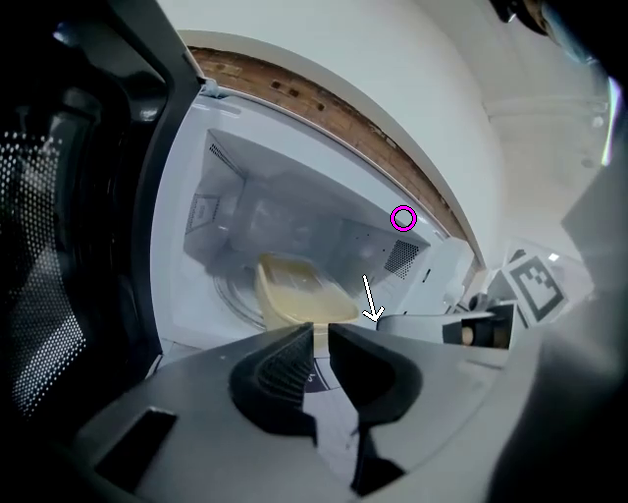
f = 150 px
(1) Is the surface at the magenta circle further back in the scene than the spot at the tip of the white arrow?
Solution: No.
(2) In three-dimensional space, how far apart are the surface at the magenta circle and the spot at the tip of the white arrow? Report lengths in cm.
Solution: 18 centimetres.
